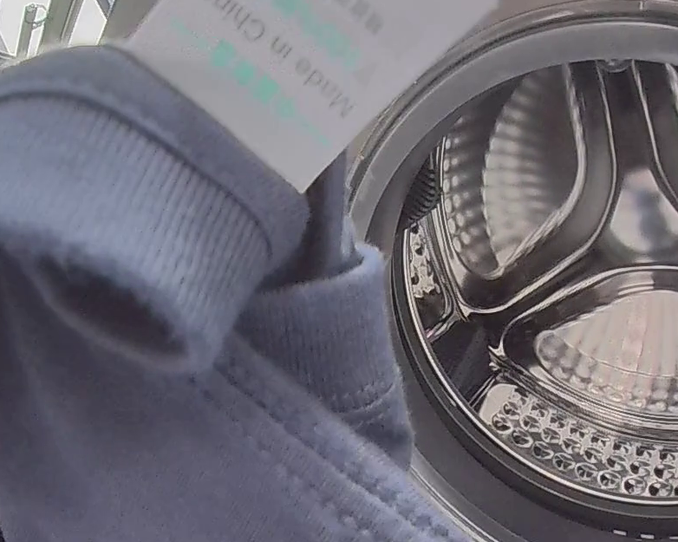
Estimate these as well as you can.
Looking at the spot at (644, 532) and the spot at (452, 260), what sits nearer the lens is the spot at (644, 532).
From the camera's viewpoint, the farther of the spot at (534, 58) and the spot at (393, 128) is the spot at (393, 128).
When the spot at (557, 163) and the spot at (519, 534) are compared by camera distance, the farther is the spot at (557, 163).
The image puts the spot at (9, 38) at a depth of 85 in.
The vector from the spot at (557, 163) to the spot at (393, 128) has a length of 12 in.
